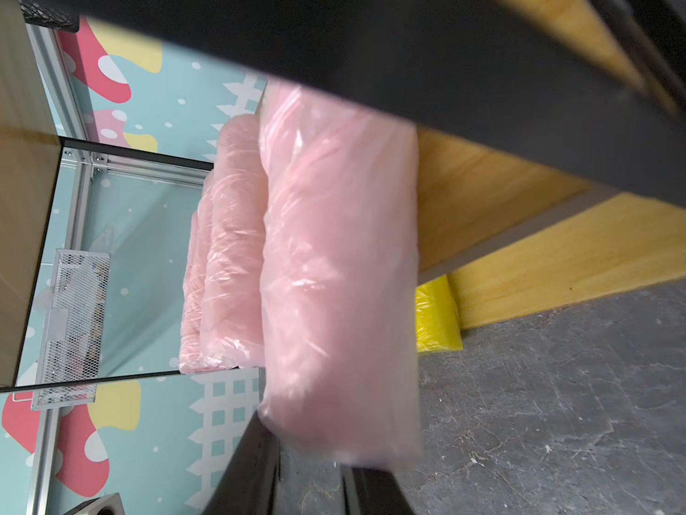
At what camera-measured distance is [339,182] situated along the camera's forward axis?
8.9cm

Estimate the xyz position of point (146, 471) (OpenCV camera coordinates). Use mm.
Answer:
(-421, 427, 619)

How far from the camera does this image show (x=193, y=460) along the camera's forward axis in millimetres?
672

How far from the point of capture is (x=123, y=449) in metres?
0.604

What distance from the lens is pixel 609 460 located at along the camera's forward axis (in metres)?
0.210

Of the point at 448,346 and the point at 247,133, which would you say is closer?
the point at 247,133

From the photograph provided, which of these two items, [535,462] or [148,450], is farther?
[148,450]

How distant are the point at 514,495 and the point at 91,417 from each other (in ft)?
2.436

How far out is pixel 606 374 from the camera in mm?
214

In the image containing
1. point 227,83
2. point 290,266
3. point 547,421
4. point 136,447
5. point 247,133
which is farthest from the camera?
point 136,447

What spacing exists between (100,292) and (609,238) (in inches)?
27.44

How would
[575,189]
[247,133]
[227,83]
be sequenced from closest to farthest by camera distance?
[575,189]
[247,133]
[227,83]

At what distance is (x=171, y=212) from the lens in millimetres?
764

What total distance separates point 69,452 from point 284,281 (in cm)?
78.4

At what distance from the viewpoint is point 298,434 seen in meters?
0.084

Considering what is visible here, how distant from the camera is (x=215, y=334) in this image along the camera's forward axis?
139 millimetres

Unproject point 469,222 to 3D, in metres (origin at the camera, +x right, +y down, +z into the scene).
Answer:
(0.034, -0.009, 0.090)

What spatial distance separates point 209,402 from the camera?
0.715 metres

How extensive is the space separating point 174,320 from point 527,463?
0.718 meters

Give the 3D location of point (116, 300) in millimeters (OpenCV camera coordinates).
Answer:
(-522, 92, 653)

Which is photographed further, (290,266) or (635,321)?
(635,321)

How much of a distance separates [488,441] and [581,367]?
0.094 metres

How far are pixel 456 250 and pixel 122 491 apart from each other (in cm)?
82.7
